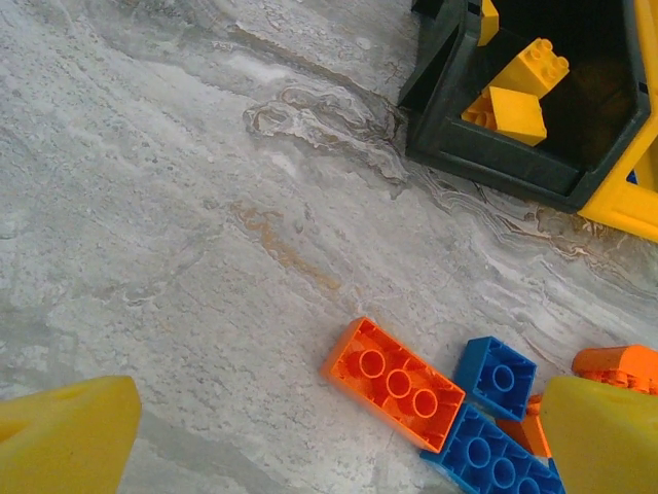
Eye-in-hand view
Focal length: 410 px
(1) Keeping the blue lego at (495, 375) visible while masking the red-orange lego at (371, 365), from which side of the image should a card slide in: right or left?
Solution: left
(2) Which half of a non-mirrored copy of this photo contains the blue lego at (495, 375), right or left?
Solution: right
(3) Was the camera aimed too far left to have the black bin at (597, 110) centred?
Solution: yes
